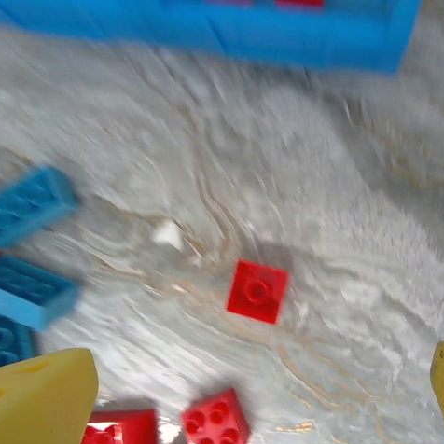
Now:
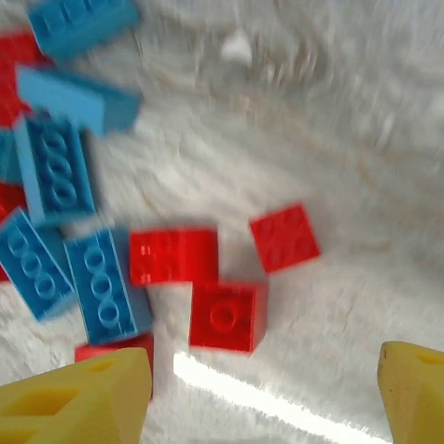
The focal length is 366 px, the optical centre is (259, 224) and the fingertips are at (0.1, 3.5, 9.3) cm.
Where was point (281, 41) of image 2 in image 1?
[207, 229]
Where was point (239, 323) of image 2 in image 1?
out of view
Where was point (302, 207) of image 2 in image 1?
[232, 392]
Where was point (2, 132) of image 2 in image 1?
out of view
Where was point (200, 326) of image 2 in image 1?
out of view
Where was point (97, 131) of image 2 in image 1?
[38, 329]
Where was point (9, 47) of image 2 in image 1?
out of view
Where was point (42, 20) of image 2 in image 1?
out of view
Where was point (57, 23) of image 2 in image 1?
[3, 221]
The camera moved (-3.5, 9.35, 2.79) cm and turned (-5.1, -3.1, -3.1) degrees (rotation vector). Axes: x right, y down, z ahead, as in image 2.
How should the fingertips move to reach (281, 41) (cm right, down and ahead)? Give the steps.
Same point in image 1: (207, 229)
Lens distortion: small
Without the rotation = (207, 229) rotated by (5.1, 3.1, 3.1) degrees = (228, 194)
Parallax in y = 194 - 41 = 153 px
Pixels from centre = 194 - 224 = -30 px
Depth = (focal length * move down - pixels from centre * move ahead) / parallax = (366 * 9.35 - (-30) * 2.79) / 153 = (3422.1 - (-83.7)) / 153 = 3505.8 / 153 = 22.9 cm
Right of the camera: about 1.4 cm
Down from the camera: about -11.6 cm
Offset = (right, down, depth) - fingertips = (1.4, -11.6, 22.9) - (0.1, 3.5, 9.3) = (1.3, -15.1, 13.6) cm
Would the fingertips close on that exact spot? no
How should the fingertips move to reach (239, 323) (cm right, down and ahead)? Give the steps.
Same point in image 1: out of view, so can't triangulate
Estimated depth: about 17.6 cm
Right of the camera = (x - centre x) * depth / focal length = (239 - 259) * 17.6 / 366 = -1.0 cm
Down from the camera = (y - centre y) * depth / focal length = (323 - 224) * 17.6 / 366 = 4.8 cm
Offset = (right, down, depth) - fingertips = (-1.0, 4.8, 17.6) - (0.1, 3.5, 9.3) = (-1.1, 1.3, 8.3) cm
Would the fingertips close on that exact spot? no
